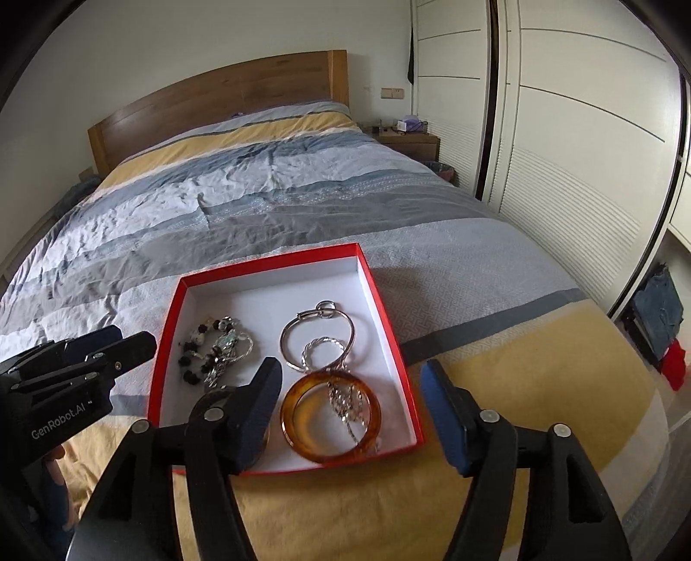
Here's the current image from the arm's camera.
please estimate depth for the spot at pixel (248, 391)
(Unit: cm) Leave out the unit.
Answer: 8.5
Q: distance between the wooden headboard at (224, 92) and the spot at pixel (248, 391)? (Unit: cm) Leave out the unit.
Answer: 180.0
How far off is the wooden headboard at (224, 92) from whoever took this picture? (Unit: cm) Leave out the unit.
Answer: 113.5
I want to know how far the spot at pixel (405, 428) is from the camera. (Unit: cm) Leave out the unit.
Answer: 17.7
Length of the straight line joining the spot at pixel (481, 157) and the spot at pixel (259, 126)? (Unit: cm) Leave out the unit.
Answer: 113.1
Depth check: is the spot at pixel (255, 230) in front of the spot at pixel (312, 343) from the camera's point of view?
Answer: no
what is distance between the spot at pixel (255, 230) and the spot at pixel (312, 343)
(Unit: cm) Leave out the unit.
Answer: 23.4
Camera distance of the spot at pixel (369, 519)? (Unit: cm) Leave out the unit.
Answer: 13.0
